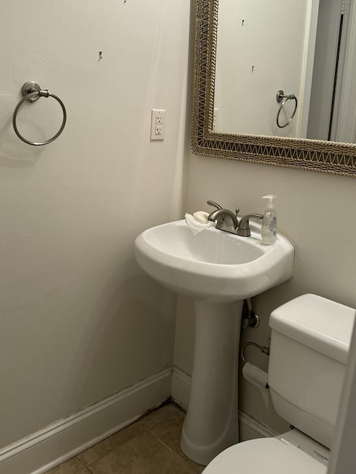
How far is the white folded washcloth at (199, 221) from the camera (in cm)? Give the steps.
Edges: (186, 224), (208, 214)
Actual span ≈ 9.0 cm
Apparent span = √((208 - 186)² + (224 - 214)²) = 24 px
Focal length ≈ 470 px
Distance = focal length · actual span / apparent span = 470 · 9.0 / 24 = 176.2 cm
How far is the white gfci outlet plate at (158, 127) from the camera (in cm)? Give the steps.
Edges: (158, 109), (157, 141)
Actual span ≈ 11.7 cm
Apparent span = √((158 - 157)² + (141 - 109)²) = 32 px
Distance = focal length · actual span / apparent span = 470 · 11.7 / 32 = 171.8 cm
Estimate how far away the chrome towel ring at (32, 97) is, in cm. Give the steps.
Edges: (34, 82), (34, 147)
Actual span ≈ 18.5 cm
Apparent span = 147 - 82 = 65 px
Distance = focal length · actual span / apparent span = 470 · 18.5 / 65 = 133.8 cm
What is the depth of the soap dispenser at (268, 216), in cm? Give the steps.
Edges: (268, 194), (268, 245)
Actual span ≈ 16.3 cm
Apparent span = 245 - 194 = 51 px
Distance = focal length · actual span / apparent span = 470 · 16.3 / 51 = 150.2 cm
